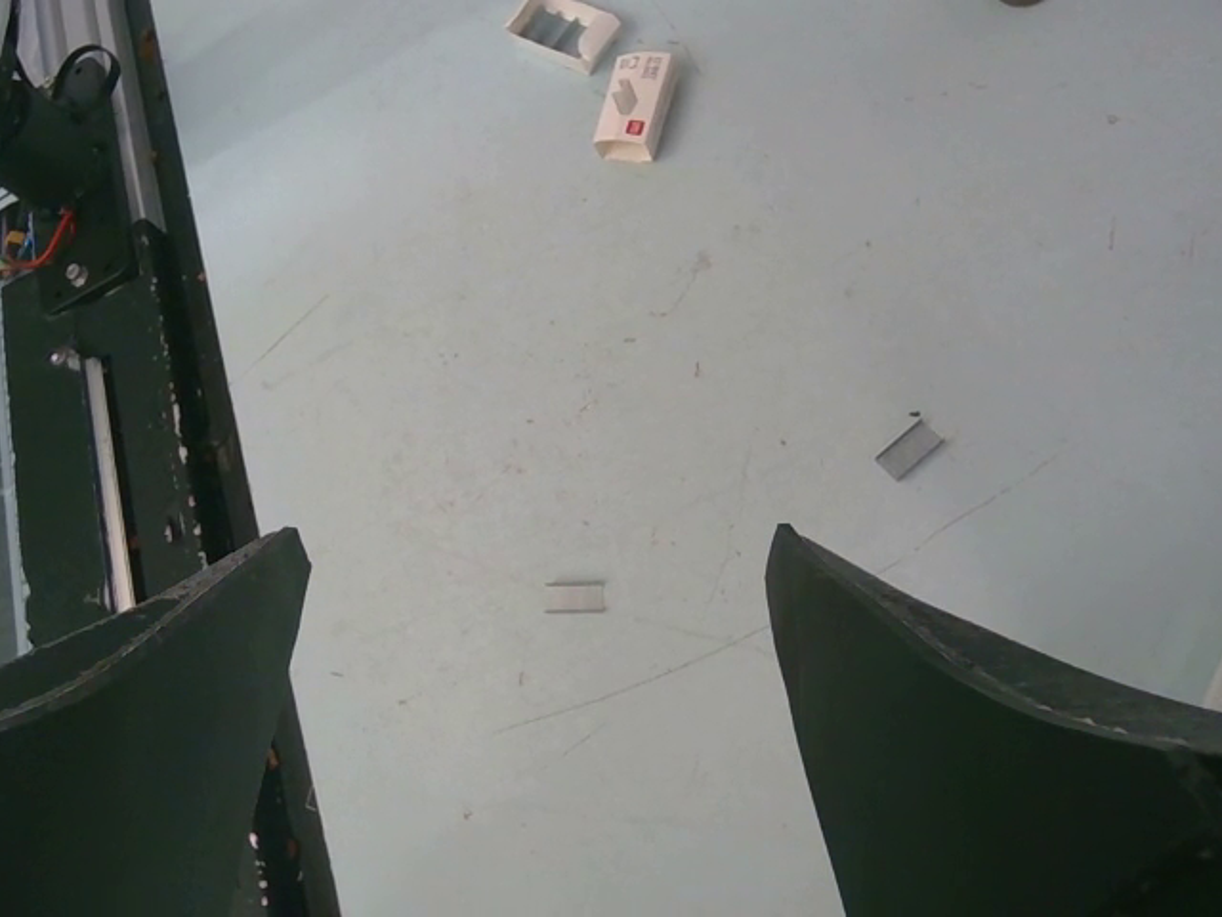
Next: overall length of the small white labelled box located at (644, 71).

5.8 centimetres.

Does the small white labelled box located at (644, 71) measure wider than 6 centimetres across?

No.

What is the distance between the camera and the small white labelled box located at (644, 71)?

42.4 centimetres.

